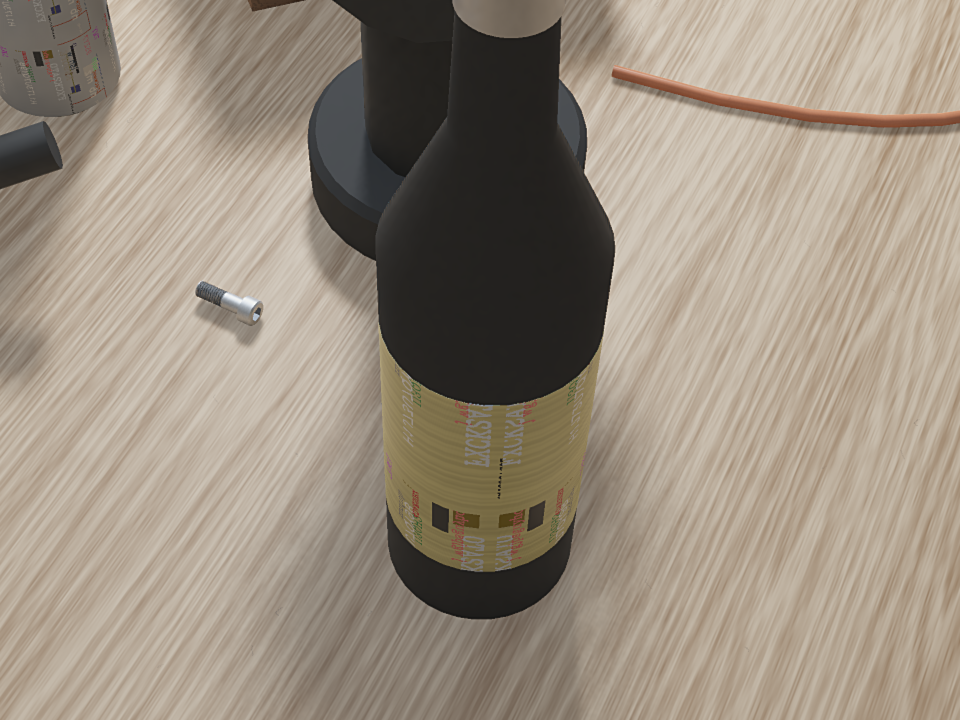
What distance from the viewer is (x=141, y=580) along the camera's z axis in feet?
2.027

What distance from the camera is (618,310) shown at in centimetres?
70.7

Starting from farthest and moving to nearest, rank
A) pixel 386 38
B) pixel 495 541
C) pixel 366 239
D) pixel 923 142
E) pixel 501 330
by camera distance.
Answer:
1. pixel 923 142
2. pixel 366 239
3. pixel 386 38
4. pixel 495 541
5. pixel 501 330

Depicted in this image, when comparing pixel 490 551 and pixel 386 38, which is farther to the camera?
pixel 386 38

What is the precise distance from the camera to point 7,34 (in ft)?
2.365

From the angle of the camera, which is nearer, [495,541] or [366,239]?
[495,541]

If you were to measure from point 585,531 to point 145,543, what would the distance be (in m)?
0.181

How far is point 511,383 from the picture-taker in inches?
18.96

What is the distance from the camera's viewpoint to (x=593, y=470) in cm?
65.5

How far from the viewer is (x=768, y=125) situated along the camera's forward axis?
781mm

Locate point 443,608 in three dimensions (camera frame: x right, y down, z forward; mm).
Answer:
(-15, 99, 610)

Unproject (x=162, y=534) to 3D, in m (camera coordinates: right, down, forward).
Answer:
(-0.131, 0.072, 0.631)

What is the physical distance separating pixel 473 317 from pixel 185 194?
32.3cm

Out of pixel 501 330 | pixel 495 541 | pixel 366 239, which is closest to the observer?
pixel 501 330

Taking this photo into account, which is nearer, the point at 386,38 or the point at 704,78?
the point at 386,38

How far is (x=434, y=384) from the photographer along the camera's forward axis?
49.0 centimetres

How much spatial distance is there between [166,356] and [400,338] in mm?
230

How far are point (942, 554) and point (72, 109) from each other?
0.462 metres

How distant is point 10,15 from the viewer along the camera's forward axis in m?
0.710

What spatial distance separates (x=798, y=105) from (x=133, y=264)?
1.134 ft

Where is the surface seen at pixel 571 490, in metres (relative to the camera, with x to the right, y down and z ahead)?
(0.034, 0.048, 0.565)

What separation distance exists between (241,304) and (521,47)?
316 mm

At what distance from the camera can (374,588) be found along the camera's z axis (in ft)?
2.029
